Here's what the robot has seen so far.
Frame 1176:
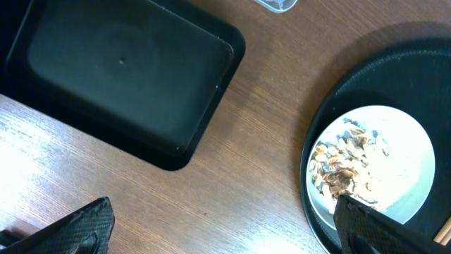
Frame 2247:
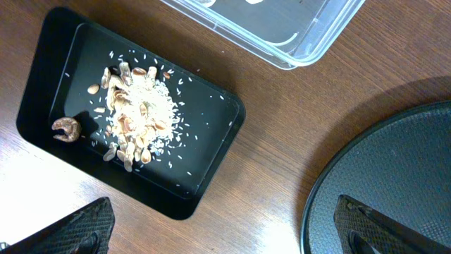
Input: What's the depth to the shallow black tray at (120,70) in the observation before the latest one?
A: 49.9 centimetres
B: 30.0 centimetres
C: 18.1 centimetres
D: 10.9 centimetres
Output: B
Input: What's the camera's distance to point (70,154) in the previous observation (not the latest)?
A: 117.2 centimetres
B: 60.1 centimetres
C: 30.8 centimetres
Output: C
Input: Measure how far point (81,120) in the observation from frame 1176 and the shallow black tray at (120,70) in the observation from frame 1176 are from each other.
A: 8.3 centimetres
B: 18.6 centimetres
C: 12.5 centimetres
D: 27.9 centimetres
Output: A
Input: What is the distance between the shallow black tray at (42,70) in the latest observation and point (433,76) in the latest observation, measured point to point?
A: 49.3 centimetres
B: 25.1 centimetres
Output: A
